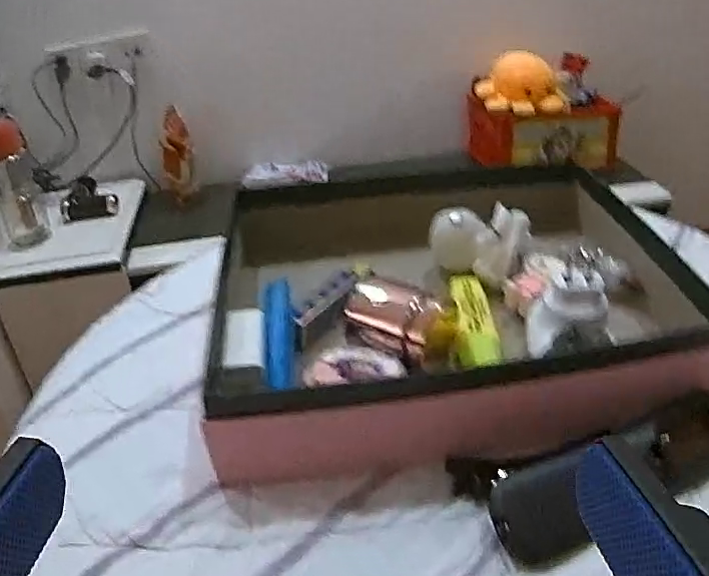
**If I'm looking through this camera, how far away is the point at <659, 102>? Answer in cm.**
around 154.2 centimetres

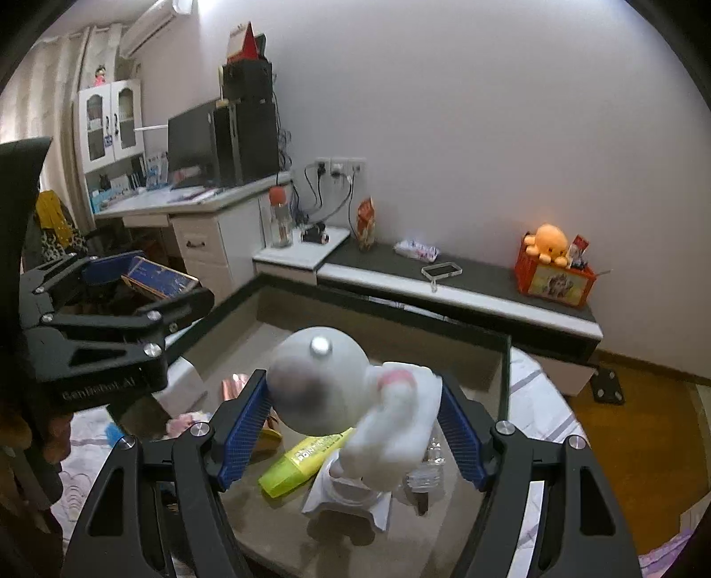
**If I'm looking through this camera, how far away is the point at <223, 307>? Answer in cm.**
around 26.5 centimetres

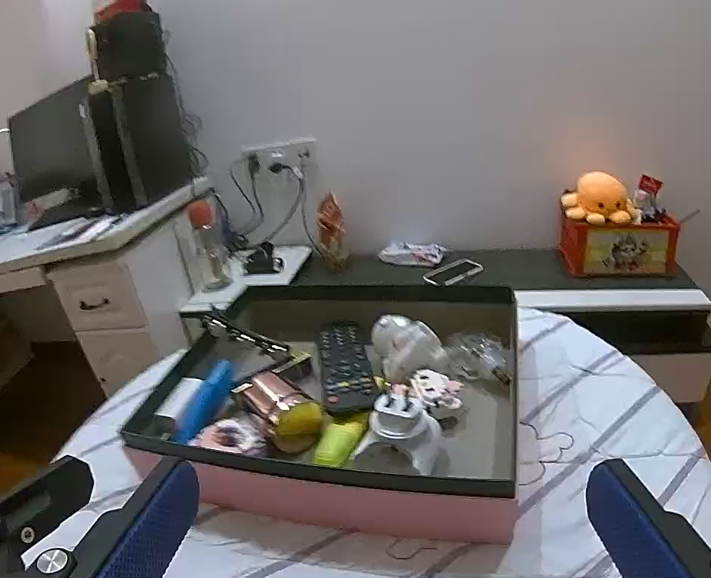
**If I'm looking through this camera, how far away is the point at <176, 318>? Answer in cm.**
around 125.1 centimetres

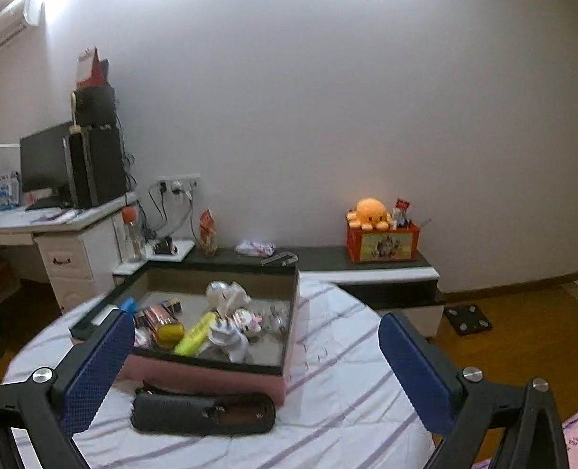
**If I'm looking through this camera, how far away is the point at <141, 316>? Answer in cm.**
around 38.3 centimetres

